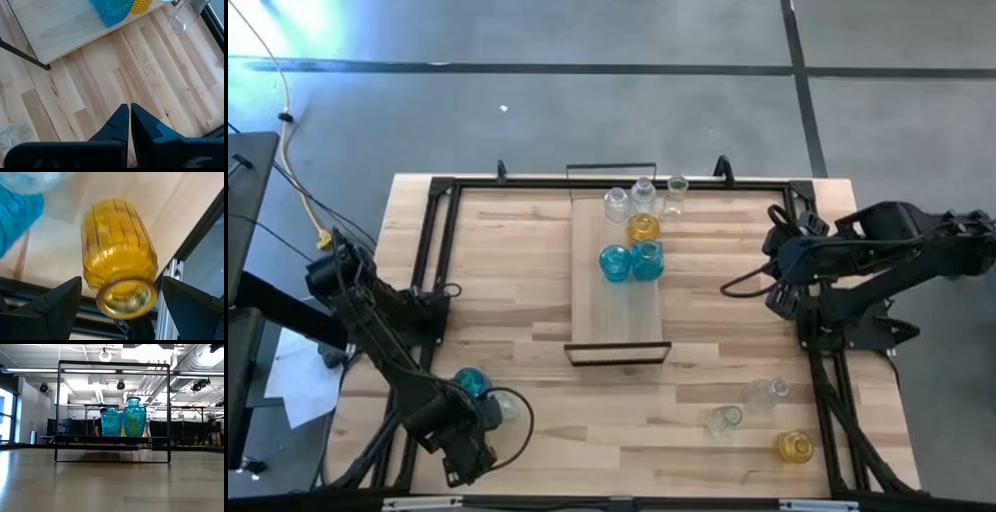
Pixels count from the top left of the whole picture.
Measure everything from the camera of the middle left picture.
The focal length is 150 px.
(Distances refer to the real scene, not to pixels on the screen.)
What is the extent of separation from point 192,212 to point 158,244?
5.4 centimetres

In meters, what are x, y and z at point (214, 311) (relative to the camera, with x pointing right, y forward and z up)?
(0.041, 0.061, -0.022)

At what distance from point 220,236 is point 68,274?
4.393 ft

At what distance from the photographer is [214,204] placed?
0.18 m

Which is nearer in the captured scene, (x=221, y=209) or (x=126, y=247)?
(x=126, y=247)

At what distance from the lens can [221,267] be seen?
1375mm

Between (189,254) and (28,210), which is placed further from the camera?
(189,254)

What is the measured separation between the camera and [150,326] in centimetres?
23.5

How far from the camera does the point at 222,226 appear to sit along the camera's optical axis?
113.0 centimetres

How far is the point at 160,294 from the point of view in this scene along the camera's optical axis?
222mm

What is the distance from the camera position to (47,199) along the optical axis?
0.16 m

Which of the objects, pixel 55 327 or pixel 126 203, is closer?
pixel 55 327

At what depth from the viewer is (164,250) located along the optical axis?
20.6 cm

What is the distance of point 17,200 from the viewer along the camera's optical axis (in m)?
0.10

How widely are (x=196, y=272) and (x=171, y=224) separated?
1.39 m

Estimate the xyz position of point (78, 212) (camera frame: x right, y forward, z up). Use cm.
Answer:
(-3.7, 16.8, 4.8)

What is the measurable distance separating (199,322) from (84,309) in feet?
0.61
